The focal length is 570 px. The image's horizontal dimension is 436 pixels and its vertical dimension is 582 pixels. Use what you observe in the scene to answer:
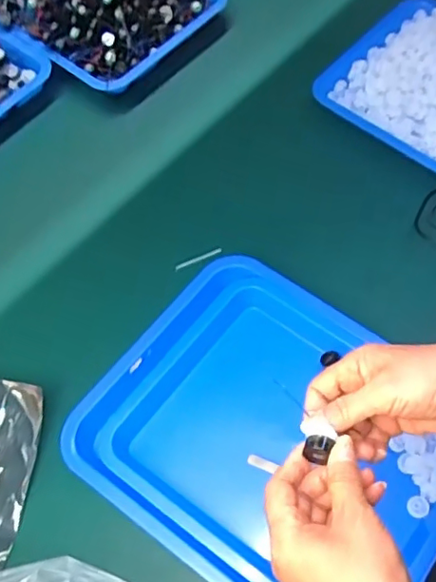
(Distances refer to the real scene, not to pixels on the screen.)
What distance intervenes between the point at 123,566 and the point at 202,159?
55.8 centimetres

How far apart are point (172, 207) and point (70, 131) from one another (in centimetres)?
17.1

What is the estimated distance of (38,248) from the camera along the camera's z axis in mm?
873

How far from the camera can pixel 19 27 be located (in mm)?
870

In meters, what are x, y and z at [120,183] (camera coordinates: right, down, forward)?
(-0.139, -0.152, 0.893)

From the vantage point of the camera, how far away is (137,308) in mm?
789

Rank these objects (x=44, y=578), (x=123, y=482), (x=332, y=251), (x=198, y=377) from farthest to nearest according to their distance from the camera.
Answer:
(x=332, y=251), (x=198, y=377), (x=123, y=482), (x=44, y=578)

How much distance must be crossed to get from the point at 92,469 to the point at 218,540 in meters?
0.144

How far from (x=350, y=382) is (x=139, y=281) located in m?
0.470

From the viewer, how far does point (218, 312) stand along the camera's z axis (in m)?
0.653

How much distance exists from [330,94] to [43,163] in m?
0.406

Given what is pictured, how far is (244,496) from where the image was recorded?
574 mm

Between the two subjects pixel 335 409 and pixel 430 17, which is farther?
pixel 430 17

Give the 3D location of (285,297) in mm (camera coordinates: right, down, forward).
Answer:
(78, 10, 641)

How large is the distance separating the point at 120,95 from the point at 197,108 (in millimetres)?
116

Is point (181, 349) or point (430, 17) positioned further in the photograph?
point (430, 17)

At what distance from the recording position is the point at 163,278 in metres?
0.820

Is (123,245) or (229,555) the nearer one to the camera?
(229,555)

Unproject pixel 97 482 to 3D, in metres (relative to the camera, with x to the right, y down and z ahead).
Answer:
(-0.117, 0.191, 0.557)

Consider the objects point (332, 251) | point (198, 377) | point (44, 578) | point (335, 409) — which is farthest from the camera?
point (332, 251)

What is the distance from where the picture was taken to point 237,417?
62.5 cm

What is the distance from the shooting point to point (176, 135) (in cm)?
90.8

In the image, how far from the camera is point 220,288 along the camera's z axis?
65.4 cm
